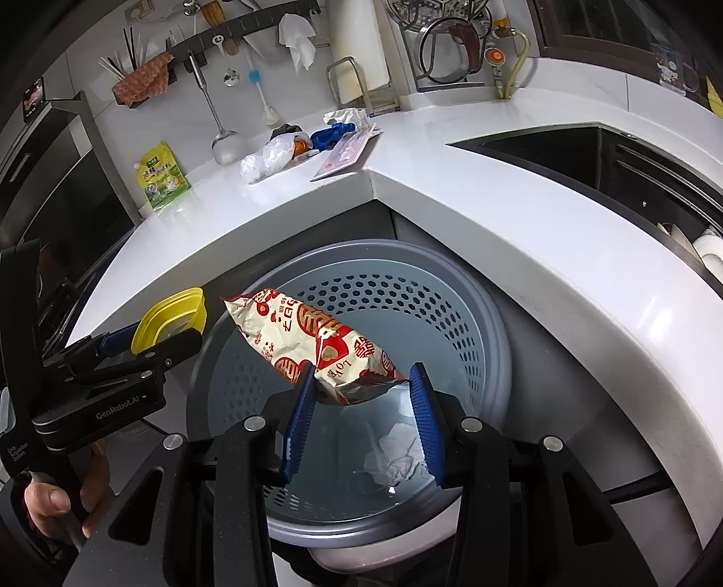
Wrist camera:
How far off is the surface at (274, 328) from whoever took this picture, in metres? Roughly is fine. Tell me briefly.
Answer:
Roughly 0.14 metres.
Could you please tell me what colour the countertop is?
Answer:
The countertop is white.
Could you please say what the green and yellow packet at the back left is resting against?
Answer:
The green and yellow packet is leaning against the wall at the back of the counter.
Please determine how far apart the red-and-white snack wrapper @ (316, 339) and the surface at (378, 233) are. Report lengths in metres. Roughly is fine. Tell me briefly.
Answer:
Straight line: 0.23 metres.
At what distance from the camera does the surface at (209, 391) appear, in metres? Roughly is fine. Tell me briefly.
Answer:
Looks like 0.23 metres.
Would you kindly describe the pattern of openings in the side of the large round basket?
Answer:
The side of the basket has rows of small holes.
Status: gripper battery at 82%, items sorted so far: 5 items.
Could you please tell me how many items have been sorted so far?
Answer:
5 items.
